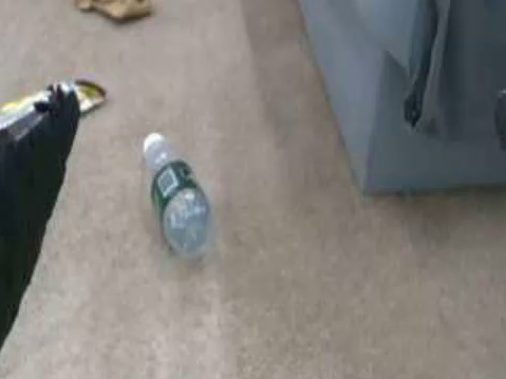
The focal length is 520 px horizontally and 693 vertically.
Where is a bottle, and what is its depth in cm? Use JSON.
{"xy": [175, 209], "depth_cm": 61.0}
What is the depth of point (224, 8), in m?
1.066
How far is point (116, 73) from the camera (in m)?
0.901
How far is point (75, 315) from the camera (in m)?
0.590
